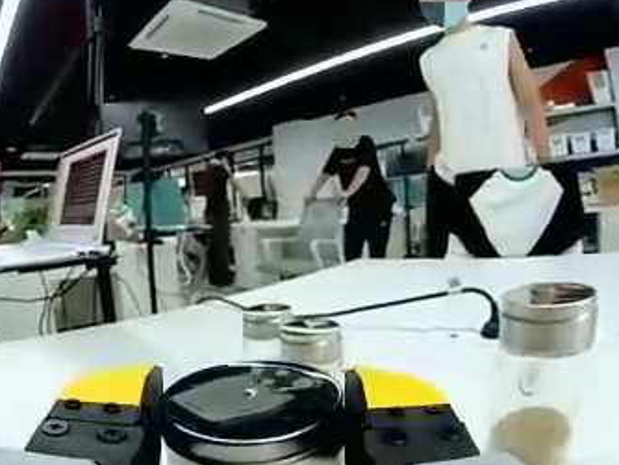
Subtracting the depth of the surface at (149,238) from that of the surface at (343,32) gives 6.3 feet.
From the camera's viewpoint, the closer of the surface at (82,343) and the surface at (406,319) is the surface at (82,343).
Out of the surface at (249,162) and the surface at (12,267), the one further from the camera is the surface at (249,162).
In this image, the depth of the surface at (254,4) is roughly 9.8 feet.
